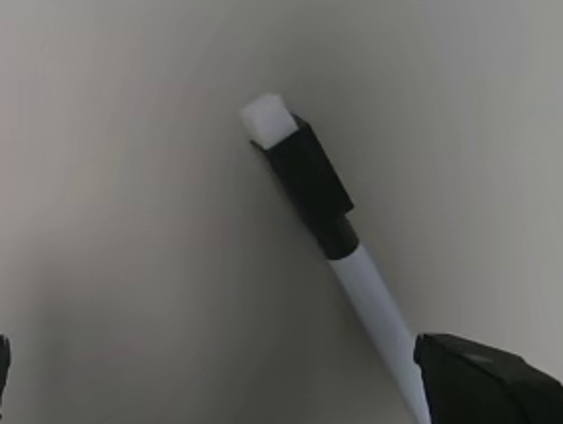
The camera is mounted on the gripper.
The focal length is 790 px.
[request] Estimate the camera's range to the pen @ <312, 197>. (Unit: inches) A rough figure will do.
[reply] The depth of the pen @ <312, 197> is 8 in.
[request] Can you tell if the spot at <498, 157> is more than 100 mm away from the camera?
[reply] yes
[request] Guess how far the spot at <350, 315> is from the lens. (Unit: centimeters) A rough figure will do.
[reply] The distance between the lens and the spot at <350, 315> is 21 cm.
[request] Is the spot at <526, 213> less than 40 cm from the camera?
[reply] yes
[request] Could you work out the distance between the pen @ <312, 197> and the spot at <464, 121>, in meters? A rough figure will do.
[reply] Between the pen @ <312, 197> and the spot at <464, 121>, the distance is 0.04 m.
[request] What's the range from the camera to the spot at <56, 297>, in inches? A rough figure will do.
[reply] The camera is separated from the spot at <56, 297> by 7 in.
